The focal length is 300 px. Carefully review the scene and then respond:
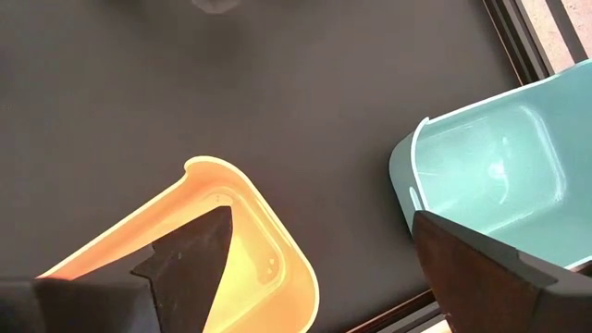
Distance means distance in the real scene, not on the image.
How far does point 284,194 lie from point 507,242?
21.4 cm

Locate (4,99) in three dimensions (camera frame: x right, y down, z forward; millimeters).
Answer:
(-266, -62, 270)

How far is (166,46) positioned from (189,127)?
8.2cm

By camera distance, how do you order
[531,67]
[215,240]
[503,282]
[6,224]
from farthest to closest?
[531,67], [6,224], [215,240], [503,282]

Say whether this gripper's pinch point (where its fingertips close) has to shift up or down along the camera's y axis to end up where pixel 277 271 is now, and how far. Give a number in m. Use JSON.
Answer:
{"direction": "down", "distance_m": 0.077}

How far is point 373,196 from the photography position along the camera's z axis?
297 mm

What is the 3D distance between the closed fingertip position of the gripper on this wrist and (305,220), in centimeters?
18.2

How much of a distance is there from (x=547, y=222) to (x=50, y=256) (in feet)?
1.515

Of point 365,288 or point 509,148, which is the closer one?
point 365,288

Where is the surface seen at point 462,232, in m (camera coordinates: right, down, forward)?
(0.046, 0.018, 0.084)

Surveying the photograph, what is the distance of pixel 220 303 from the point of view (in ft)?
0.884

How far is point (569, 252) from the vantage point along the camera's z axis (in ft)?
0.785

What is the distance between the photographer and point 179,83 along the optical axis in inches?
11.30

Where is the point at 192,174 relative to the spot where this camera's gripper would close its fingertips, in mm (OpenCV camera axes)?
(-93, -13, 127)

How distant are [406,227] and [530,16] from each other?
25.7cm

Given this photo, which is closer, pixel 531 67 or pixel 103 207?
pixel 103 207

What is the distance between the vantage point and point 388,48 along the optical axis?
0.312 m

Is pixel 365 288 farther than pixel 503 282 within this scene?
Yes

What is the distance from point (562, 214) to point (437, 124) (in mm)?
162

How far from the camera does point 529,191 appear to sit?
310 mm

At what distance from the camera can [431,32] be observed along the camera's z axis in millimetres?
318

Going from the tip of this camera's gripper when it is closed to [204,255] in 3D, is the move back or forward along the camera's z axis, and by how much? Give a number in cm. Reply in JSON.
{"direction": "back", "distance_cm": 2.9}

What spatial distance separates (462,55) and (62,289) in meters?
0.376

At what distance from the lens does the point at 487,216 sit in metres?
0.304

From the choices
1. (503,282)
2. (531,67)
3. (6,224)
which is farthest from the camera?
(531,67)

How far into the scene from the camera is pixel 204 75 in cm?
29.0

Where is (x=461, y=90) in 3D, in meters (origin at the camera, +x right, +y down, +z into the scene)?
(0.174, -0.083, 0.316)
